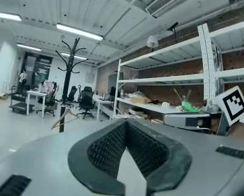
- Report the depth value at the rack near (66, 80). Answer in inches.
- 39.0 inches.
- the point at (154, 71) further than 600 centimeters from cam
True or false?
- false
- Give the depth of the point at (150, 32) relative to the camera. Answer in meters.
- Roughly 2.361 meters.
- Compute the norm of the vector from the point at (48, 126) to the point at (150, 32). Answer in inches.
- It's about 152.1 inches.
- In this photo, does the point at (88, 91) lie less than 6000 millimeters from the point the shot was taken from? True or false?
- true
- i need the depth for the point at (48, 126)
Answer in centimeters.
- I'd say 253.3 centimeters.
